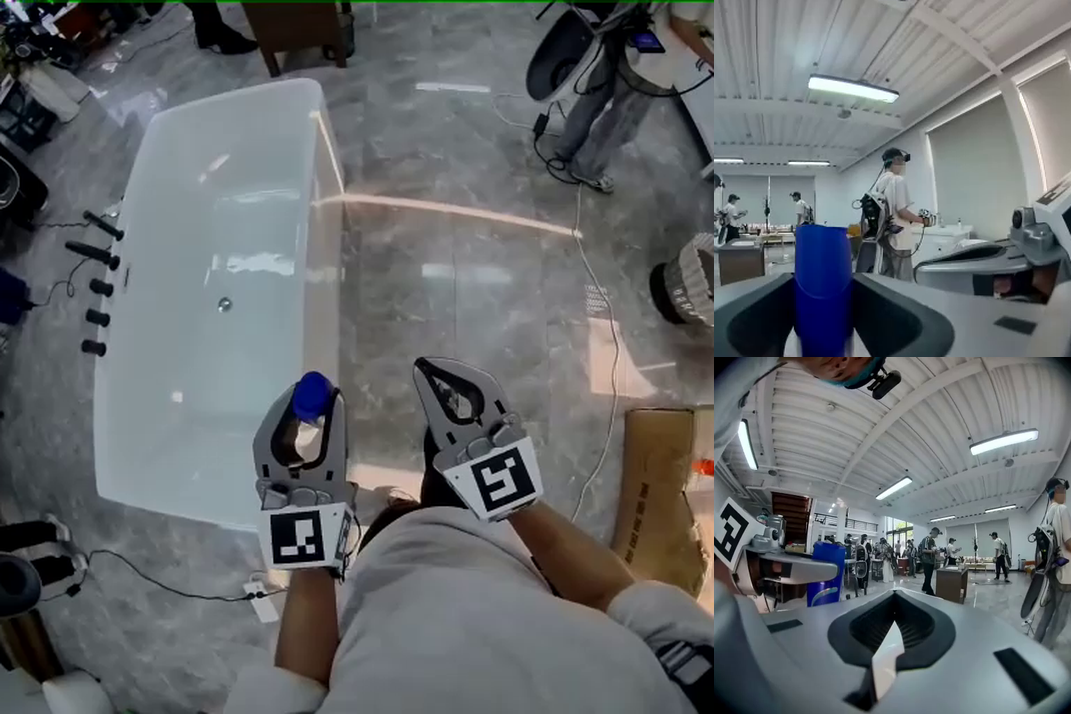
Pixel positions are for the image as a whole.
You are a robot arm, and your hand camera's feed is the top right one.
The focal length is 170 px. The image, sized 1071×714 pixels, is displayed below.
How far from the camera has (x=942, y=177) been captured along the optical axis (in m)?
3.393

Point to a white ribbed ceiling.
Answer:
[754, 24]

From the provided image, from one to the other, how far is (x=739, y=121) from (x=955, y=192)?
4.252 meters

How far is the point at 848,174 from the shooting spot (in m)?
5.403

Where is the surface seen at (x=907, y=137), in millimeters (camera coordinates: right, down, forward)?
(342, -893, 3930)

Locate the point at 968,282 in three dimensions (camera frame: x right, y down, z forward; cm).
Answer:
(7.7, 9.2, 15.3)

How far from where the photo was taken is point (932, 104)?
303.3 centimetres

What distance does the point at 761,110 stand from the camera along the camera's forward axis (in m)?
2.037

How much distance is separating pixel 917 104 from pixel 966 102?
84.4 centimetres

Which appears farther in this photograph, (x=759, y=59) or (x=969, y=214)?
(x=969, y=214)

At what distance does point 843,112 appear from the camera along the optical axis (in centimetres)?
243.6

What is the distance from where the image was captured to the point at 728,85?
148.7 cm

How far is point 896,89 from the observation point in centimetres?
270.2

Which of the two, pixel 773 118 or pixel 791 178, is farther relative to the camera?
pixel 791 178

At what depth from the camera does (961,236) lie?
8.119 feet

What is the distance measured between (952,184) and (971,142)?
75.2cm

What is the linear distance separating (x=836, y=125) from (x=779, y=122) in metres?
1.209

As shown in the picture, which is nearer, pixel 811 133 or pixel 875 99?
pixel 875 99
